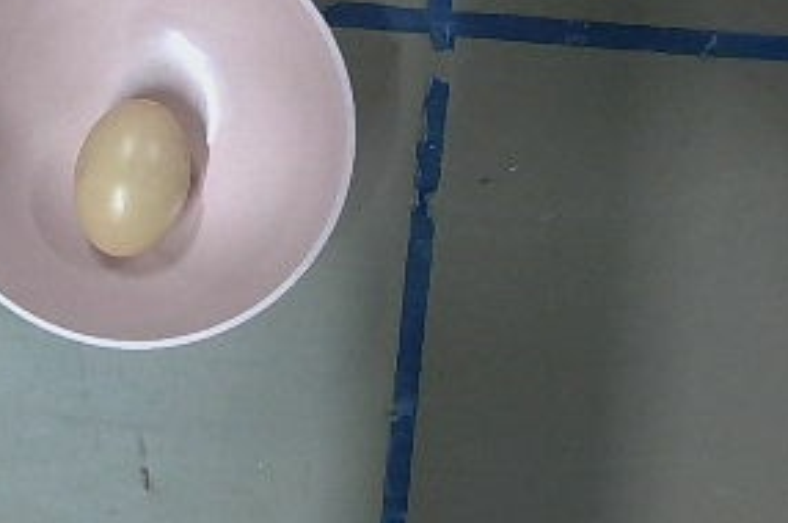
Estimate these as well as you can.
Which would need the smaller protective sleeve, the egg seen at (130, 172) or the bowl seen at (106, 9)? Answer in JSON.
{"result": "the egg"}
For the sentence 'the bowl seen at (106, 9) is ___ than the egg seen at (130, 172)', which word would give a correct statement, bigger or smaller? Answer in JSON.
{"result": "bigger"}
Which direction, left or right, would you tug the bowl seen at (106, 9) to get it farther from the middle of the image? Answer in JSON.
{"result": "left"}
